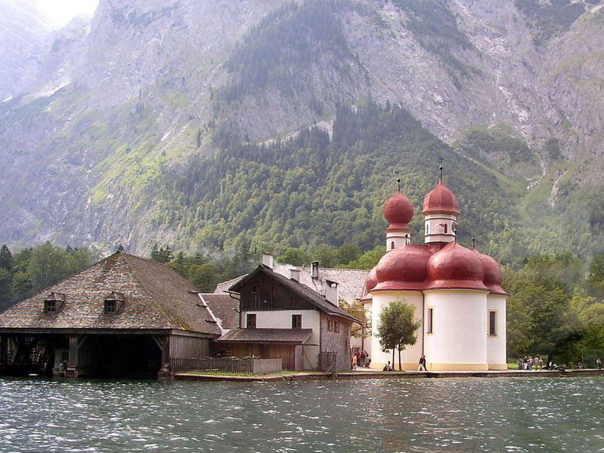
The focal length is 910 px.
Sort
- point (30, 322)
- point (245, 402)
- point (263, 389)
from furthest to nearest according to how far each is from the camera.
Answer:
point (30, 322) > point (263, 389) > point (245, 402)

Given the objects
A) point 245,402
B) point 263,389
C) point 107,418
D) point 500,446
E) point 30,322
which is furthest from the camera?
point 30,322

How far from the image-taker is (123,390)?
4681 cm

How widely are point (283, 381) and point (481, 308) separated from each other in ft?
85.0

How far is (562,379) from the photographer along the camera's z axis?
69953mm

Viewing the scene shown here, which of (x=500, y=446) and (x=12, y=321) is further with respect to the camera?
(x=12, y=321)

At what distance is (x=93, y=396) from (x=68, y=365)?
1620 centimetres

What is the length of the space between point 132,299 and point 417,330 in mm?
29777

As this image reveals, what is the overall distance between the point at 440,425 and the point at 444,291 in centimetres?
4400

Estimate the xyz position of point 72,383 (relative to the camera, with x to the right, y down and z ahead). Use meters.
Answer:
(-13.07, 8.96, 51.82)

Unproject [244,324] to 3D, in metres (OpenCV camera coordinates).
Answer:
(-4.36, 7.44, 68.77)

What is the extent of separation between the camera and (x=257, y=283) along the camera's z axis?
68974mm

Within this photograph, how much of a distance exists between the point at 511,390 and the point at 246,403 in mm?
20195

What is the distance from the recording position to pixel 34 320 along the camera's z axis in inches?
2283

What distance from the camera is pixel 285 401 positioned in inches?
1623

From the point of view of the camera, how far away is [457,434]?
30.6 meters

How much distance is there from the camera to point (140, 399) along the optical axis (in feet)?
135

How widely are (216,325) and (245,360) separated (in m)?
11.4

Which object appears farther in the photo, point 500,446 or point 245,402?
point 245,402

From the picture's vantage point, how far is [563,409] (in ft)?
135

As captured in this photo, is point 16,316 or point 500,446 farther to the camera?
point 16,316

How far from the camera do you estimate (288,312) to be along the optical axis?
6779 cm

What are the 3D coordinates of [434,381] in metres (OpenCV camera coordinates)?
(9.24, 10.83, 63.71)
